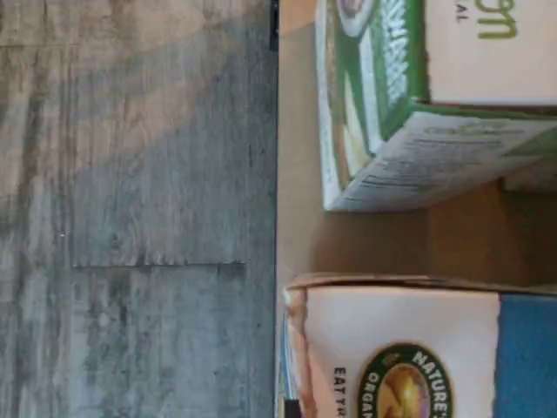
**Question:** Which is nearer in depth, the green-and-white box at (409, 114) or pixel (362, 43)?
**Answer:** The green-and-white box at (409, 114) is closest.

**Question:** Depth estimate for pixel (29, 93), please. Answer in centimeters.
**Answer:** Roughly 42.0 centimeters.

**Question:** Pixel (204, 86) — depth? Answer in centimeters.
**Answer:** The depth is 41.8 centimeters.

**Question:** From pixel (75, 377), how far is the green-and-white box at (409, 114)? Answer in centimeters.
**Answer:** I get 35.0 centimeters.

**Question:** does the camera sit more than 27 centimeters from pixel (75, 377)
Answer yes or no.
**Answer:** Yes

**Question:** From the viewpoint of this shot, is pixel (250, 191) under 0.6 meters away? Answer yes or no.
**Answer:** Yes

